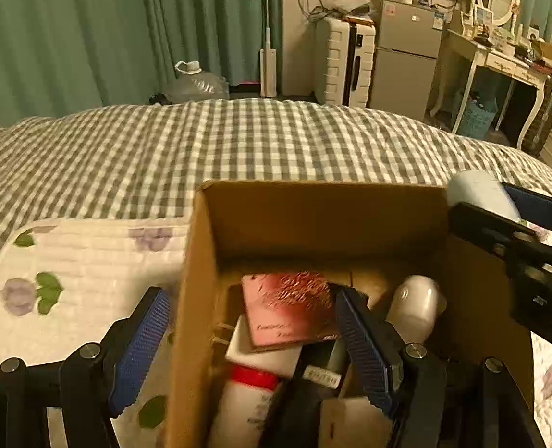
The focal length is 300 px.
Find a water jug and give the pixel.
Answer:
(195,84)

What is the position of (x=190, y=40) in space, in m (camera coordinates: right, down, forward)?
(-0.580, -1.294, 1.721)

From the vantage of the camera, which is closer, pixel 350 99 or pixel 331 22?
pixel 331 22

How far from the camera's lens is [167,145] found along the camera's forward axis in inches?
13.72

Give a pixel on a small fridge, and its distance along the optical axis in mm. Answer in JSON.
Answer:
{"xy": [407, 55], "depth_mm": 1378}

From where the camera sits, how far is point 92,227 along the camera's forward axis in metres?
0.263

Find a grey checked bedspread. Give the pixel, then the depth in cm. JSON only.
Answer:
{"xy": [214, 142], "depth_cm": 34.8}

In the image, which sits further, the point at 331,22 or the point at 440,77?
the point at 440,77

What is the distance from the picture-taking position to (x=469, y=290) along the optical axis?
8.04 inches

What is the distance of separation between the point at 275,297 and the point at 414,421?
17.5 cm

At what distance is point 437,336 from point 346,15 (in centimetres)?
162.3

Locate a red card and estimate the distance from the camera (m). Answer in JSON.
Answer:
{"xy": [287, 310], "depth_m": 0.218}

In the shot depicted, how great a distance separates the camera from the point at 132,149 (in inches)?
13.66

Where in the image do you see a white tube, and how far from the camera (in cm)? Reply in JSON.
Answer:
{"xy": [414, 308], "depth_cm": 20.7}

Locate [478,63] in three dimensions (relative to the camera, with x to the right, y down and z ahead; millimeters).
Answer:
(1224, -925, 1248)

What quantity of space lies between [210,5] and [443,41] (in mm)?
1604

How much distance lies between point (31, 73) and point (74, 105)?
0.298 metres

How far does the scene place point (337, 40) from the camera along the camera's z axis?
51.92 inches

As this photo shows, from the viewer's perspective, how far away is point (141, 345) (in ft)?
0.281

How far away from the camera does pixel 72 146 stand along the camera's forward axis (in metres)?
0.346

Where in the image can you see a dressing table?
(498,60)

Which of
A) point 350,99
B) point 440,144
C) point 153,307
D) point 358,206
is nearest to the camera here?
point 153,307

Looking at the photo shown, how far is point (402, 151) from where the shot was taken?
350 millimetres
